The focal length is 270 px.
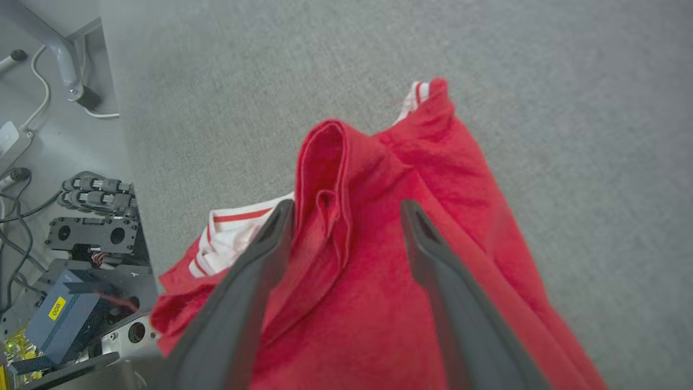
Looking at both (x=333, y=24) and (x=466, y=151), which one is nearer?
(x=466, y=151)

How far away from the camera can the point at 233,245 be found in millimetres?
143

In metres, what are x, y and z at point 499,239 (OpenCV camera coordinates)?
(0.070, 0.021, 0.119)

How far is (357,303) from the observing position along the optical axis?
123 millimetres

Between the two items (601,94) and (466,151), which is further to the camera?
(601,94)

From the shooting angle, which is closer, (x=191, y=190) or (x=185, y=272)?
(x=185, y=272)

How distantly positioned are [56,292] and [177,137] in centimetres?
40.0

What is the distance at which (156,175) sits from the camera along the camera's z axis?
17.4 cm

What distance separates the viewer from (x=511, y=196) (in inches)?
5.17

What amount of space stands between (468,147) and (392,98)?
5.5 centimetres

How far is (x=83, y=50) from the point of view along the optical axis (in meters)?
0.663

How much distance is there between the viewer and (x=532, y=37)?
0.157m

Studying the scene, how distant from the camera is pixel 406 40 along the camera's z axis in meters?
0.165

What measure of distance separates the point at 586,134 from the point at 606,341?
102 mm

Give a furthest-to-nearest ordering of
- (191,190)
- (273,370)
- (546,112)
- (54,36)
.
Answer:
(54,36)
(191,190)
(546,112)
(273,370)

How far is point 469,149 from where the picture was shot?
0.403 feet

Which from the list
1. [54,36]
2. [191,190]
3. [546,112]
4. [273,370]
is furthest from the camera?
[54,36]

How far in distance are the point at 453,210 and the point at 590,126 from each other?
0.095 metres

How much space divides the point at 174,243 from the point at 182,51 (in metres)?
0.144

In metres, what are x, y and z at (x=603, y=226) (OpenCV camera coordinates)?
(0.125, 0.016, 0.123)

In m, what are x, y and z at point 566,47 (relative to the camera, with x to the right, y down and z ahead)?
(0.134, -0.088, 0.153)

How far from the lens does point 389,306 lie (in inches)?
4.78

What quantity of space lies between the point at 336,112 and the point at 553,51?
0.135 metres
